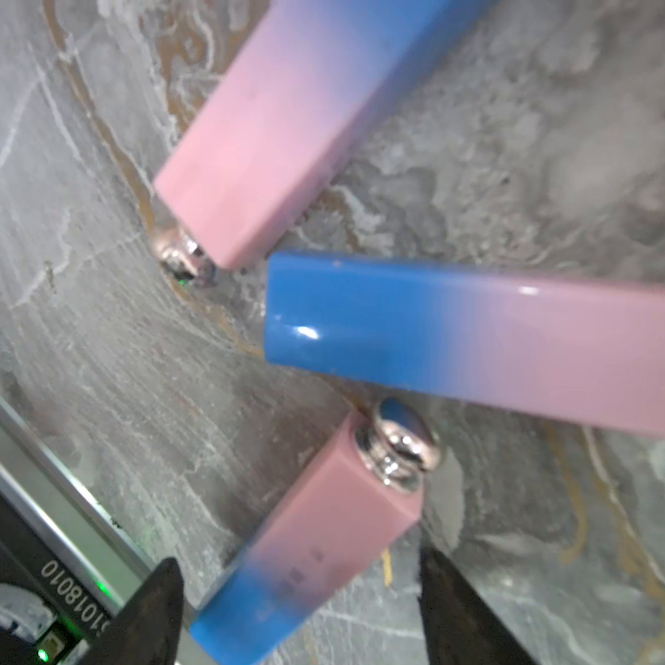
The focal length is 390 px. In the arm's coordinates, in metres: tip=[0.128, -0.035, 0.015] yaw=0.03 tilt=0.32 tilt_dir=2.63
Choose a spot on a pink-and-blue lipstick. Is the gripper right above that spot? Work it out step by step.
Pink-and-blue lipstick: at (327, 512)
Going straight down, the gripper lands at: (302, 569)
Error right in the picture ≈ 0.009 m
Error up in the picture ≈ 0.026 m
Picture right, in the arm's axes = (cos(yaw), sin(yaw)) = (cos(0.03), sin(0.03)) = (1.000, 0.030)
Picture up, in the arm's axes = (-sin(yaw), cos(yaw)) = (-0.030, 1.000)
Move = error right × picture right + error up × picture up = 0.009 × (1.000, 0.030) + 0.026 × (-0.030, 1.000) = (0.008, 0.026) m
New position = tip + move = (0.128, -0.035) + (0.008, 0.026) = (0.136, -0.009) m
Length of the move = √(0.008² + 0.026²) = 0.027 m
Lined up (within 0.02 m)? 0.027 ≥ 0.02, so no
